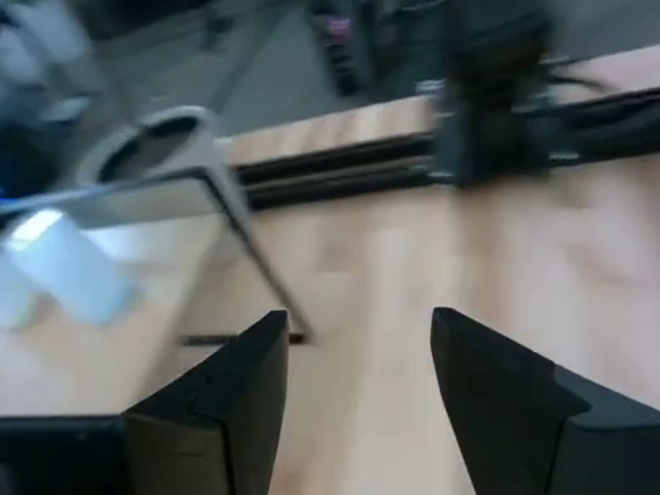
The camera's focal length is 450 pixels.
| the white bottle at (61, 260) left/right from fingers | Left by 138 millimetres |
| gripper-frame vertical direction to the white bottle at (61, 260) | Down |
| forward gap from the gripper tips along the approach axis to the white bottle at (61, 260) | 108 millimetres |
